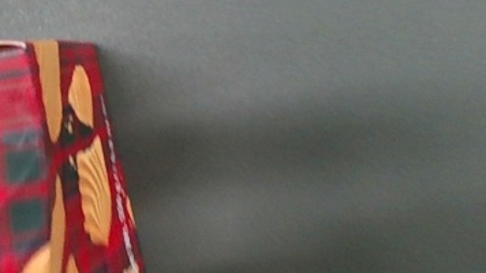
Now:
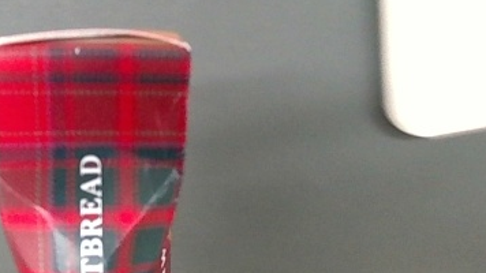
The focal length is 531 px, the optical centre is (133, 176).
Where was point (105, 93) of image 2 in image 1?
moved
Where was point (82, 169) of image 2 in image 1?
moved
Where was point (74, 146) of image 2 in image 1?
moved
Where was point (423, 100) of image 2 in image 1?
out of view
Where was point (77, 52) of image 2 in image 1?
moved
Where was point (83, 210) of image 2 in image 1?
moved
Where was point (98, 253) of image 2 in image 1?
moved
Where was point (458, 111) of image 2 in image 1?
out of view
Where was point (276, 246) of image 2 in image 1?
out of view
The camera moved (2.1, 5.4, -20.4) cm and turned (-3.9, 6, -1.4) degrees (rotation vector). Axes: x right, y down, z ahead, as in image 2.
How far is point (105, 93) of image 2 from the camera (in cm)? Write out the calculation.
In image 1: it moved, so can't triangulate
Depth by eye ≈ 11.2 cm
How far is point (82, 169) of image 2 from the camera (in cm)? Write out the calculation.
In image 1: it moved, so can't triangulate
Depth by eye ≈ 11.4 cm
